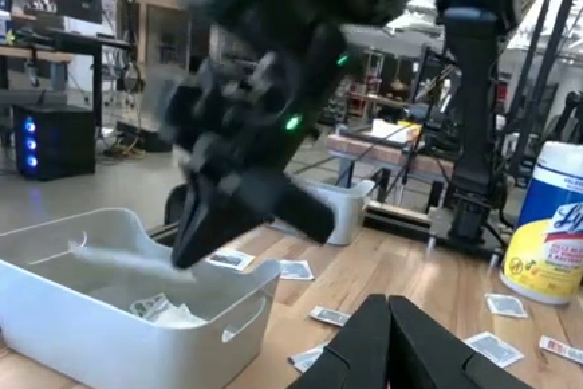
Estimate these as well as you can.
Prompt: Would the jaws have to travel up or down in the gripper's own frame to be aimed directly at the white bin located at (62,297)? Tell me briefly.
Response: Go down.

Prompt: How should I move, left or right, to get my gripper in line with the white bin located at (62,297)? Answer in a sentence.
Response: The lateral correction needed for the white bin located at (62,297) is to the left.

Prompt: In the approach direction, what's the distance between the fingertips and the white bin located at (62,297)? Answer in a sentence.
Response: Along the tool axis, the white bin located at (62,297) sits beyond the tool tip by 0.155 m.

